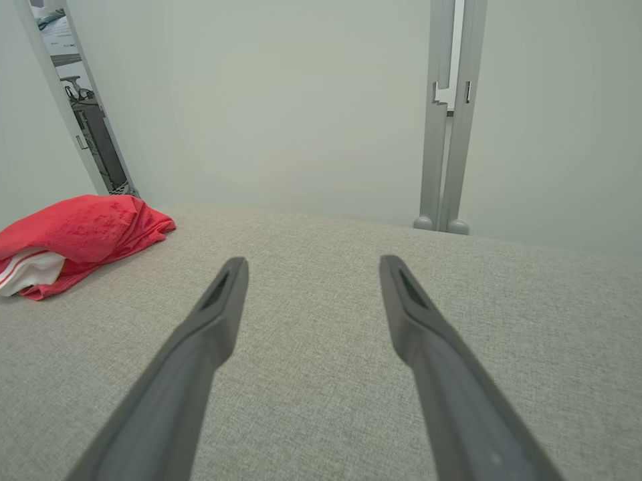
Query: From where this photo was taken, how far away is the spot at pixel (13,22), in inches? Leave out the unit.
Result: 24.4
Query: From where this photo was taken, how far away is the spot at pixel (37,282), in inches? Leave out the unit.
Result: 14.2
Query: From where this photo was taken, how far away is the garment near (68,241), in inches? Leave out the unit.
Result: 13.6
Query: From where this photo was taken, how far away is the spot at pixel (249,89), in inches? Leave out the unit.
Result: 29.2
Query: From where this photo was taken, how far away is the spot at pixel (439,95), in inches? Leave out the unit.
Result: 23.4
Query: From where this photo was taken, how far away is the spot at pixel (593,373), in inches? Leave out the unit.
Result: 8.8
